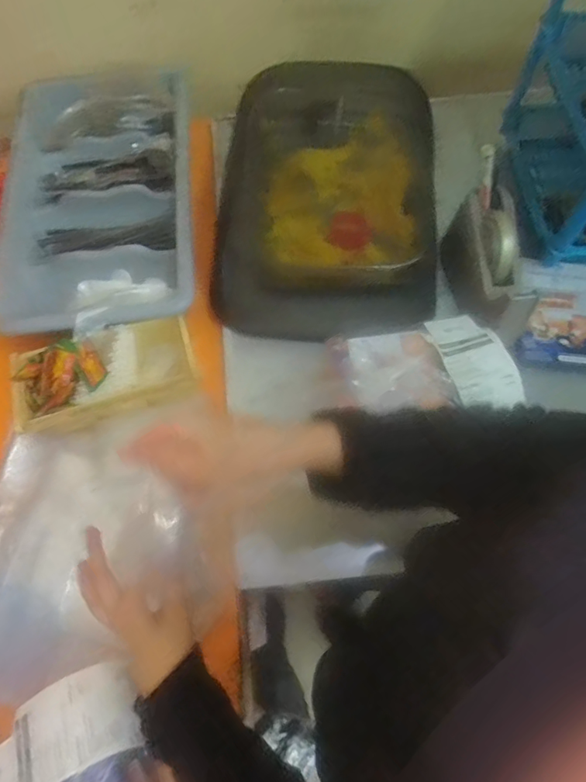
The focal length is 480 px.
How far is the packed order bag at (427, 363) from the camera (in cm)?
52.5
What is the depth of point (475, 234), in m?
0.594
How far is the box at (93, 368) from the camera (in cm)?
62.6
